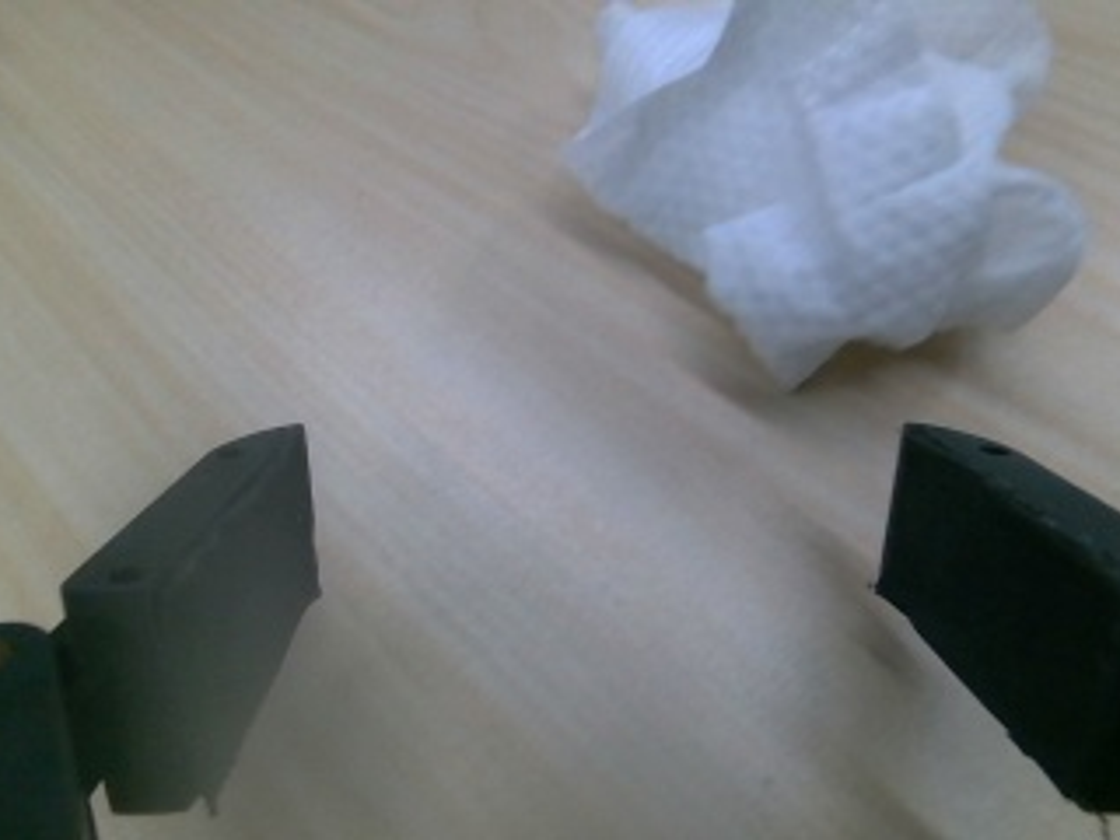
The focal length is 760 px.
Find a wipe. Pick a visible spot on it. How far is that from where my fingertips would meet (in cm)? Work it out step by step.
Where the fingertips would meet: pixel (594, 463), depth ~ 11.2 cm
Wipe: pixel (789, 138), depth ~ 11.7 cm
Ahead = object depth - fingertip depth = 11.7 - 11.2 = 0.5 cm
Right of the fingertips ~ 3.1 cm
Down from the fingertips ~ -5.0 cm
Total distance = sqrt(ahead**2 + right**2 + down**2) = sqrt(0.5**2 + 3.1**2 + (-5.0)**2) = 5.9 cm
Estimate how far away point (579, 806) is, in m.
0.10
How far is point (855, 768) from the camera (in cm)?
9.9
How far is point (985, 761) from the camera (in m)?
0.10
